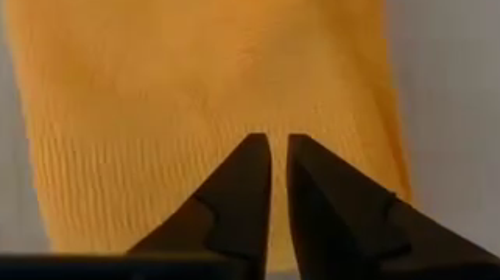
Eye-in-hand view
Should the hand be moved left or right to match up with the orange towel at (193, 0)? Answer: Left!
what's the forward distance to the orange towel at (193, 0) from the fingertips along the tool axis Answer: 3.4 cm or so.
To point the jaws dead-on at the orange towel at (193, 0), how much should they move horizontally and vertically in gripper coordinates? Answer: It's 2.3 cm left and 2.8 cm up.
